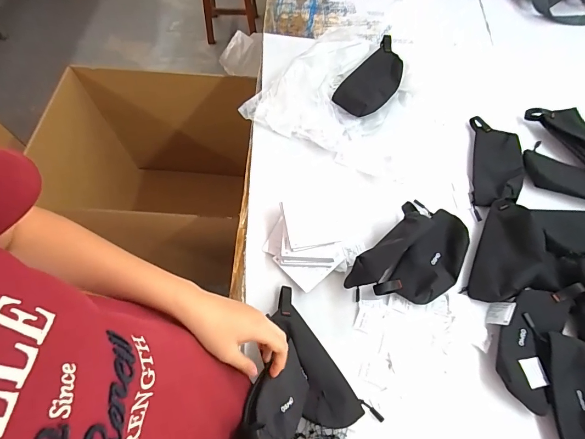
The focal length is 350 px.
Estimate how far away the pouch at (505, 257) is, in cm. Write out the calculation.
Edges: (519, 205), (491, 302)
Real span ≈ 17.9 cm
Apparent span = √((519 − 491)² + (302 − 205)²) = 101 px
Distance = focal length × real span / apparent span = 350 × 17.9 / 101 = 62.0 cm
